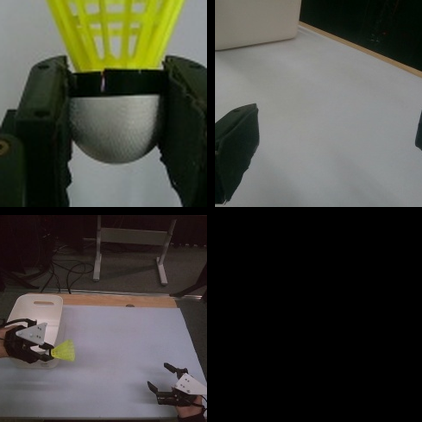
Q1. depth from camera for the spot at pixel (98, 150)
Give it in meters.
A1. 0.10 m

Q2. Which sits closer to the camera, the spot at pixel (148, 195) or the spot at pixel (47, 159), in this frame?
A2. the spot at pixel (47, 159)

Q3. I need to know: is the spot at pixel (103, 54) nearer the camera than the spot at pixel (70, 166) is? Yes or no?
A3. yes

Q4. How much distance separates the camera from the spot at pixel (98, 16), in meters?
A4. 0.09 m

